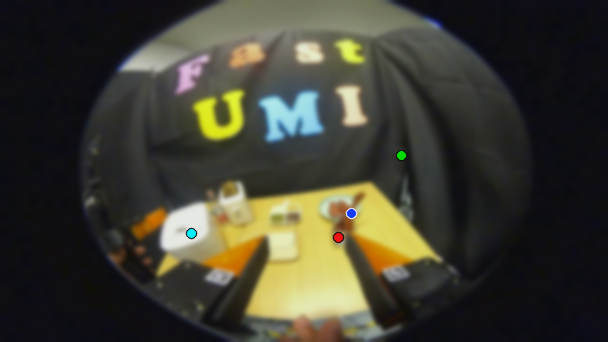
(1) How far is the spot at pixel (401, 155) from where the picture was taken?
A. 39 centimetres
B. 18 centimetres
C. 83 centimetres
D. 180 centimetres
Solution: C
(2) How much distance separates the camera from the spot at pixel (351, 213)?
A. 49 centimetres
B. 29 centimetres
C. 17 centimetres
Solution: A
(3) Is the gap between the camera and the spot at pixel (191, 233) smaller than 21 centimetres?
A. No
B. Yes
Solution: A
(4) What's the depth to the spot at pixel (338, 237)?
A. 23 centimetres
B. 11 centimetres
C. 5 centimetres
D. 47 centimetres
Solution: D
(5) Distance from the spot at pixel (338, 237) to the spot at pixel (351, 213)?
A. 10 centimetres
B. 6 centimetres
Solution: A
